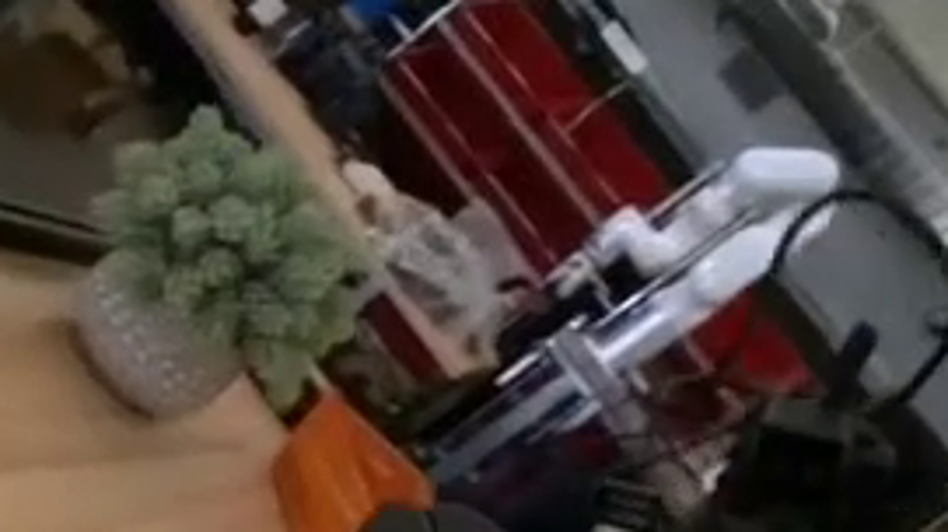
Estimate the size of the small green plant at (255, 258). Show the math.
Physical size ≈ 15.0 cm
Edge pixels: (120, 152), (350, 334)
Size in the image = √((350 − 120)² + (334 − 152)²) = 293 px
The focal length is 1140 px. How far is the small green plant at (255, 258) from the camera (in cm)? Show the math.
Depth = focal length × physical size / size in the image = 1140 × 15.0 / 293 = 58.4 cm
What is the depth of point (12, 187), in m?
3.127
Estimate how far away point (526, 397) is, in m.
2.596
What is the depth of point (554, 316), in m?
2.633
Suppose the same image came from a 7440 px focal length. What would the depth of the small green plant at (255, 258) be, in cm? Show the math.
Depth = focal length × physical size / size in the image = 7440 × 15.0 / 293 = 380.9 cm
